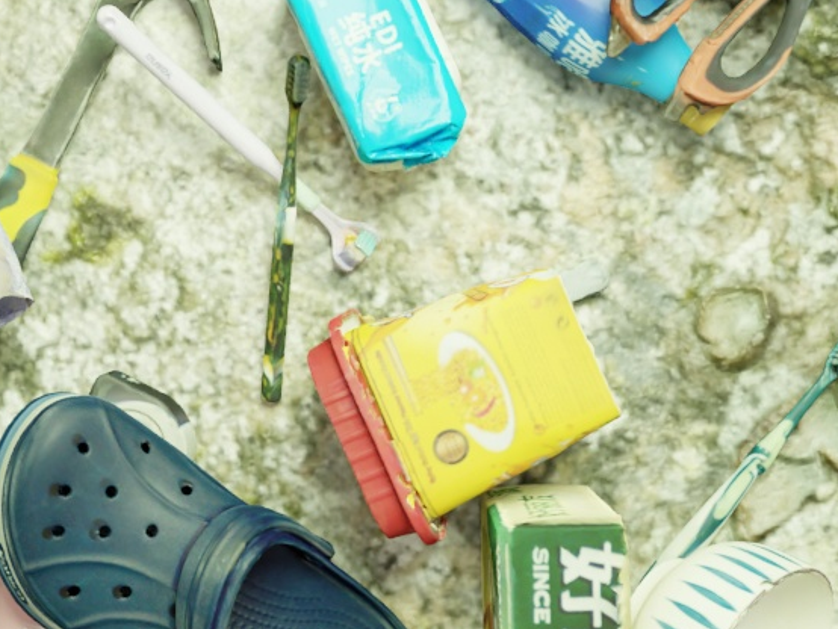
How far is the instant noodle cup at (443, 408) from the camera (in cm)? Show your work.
Edge pixels: (338, 437), (607, 382)
True span ≈ 13.4 cm
Apparent span = √((607 - 338)² + (437 - 382)²) = 275 px
Focal length ≈ 1390 px
Depth = focal length × true span / apparent span = 1390 × 13.4 / 275 = 67.7 cm
